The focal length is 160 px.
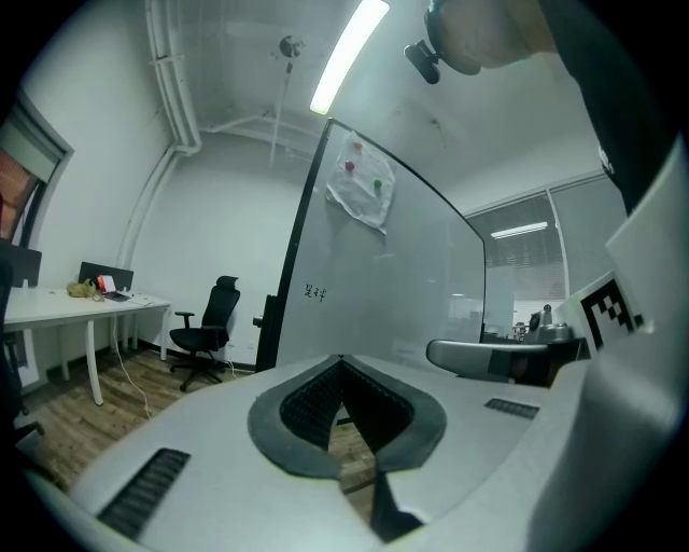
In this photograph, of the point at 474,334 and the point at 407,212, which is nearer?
the point at 407,212

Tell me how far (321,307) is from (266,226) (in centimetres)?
208.1

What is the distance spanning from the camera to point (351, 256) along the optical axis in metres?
0.396

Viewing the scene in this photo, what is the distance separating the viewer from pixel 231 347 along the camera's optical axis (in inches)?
67.76

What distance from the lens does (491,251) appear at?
1371 millimetres

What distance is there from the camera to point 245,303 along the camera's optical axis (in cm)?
185.6

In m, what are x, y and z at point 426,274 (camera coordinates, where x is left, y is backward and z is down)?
(-0.298, -0.542, -0.008)

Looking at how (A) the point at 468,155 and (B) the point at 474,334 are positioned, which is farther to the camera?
(A) the point at 468,155

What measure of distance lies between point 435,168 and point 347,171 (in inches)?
107.57

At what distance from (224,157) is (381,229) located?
2.719 m

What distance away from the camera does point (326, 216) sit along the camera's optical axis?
370 millimetres

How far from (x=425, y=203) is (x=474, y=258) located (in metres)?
0.519

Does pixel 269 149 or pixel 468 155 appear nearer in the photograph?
pixel 468 155

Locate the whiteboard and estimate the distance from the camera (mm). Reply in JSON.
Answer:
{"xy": [378, 268], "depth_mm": 434}

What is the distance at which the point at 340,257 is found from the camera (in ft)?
1.252

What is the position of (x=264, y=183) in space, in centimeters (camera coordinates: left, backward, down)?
(113.6, -202.1, -133.8)

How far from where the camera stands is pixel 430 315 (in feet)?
1.780

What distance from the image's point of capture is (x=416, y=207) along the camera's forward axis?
538 millimetres
